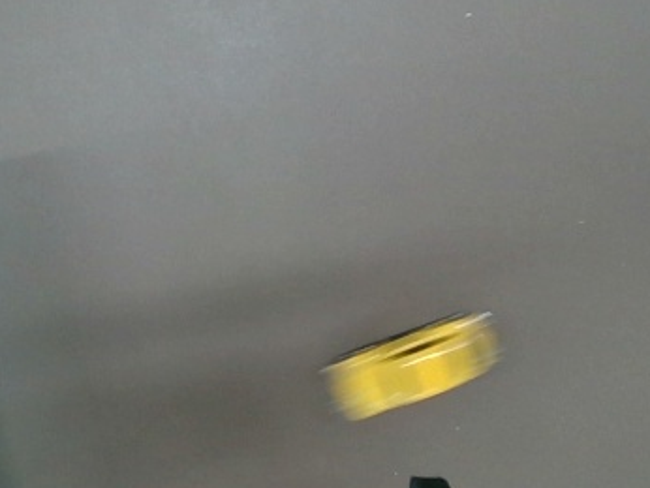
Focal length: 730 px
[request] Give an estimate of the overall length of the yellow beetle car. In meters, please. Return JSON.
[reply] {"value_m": 0.126}
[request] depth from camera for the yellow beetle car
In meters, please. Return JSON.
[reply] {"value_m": 0.517}
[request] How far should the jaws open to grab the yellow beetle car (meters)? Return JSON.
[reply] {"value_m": 0.049}
